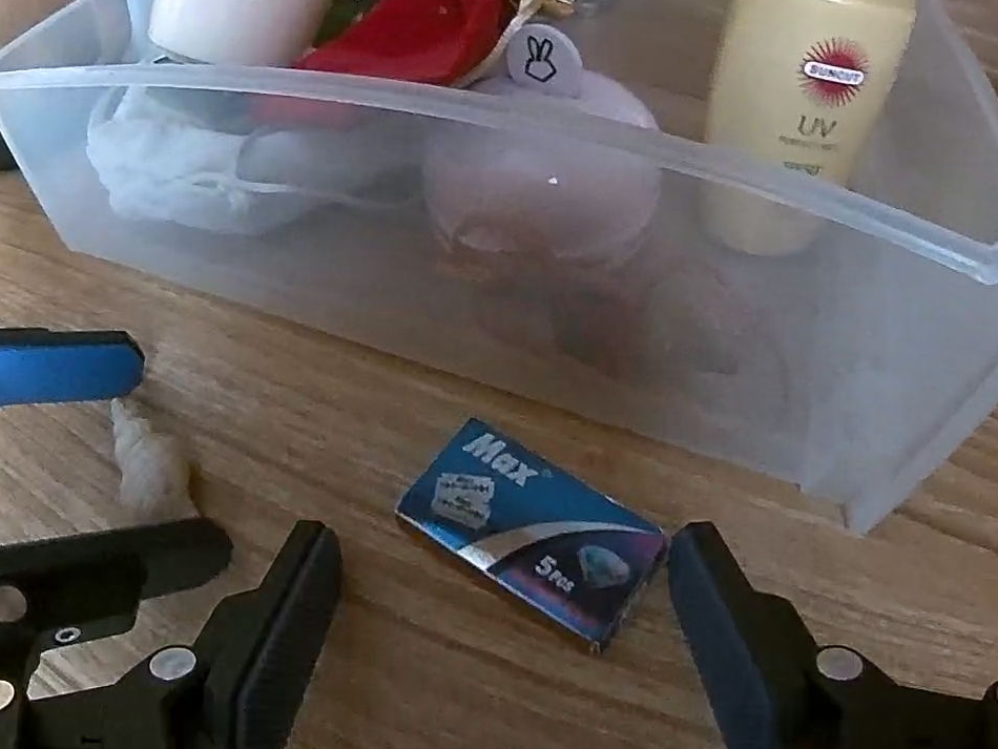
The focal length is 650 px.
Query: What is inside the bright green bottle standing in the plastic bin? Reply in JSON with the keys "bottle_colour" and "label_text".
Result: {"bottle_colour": "pale yellow, not bright green", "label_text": "the label mentions UV, but the contents can't be seen"}
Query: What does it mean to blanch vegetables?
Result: Boil briefly, then cool in ice water
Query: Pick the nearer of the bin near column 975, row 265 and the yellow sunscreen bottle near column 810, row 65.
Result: The bin is in front.
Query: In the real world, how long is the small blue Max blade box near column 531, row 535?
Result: Probably 4.8 centimeters.
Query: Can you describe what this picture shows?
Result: Dark gripper jaws are positioned around a small printed packet on a wooden surface, in front of a translucent plastic bin holding toiletries and other items.
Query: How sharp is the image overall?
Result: Slightly soft and grainy
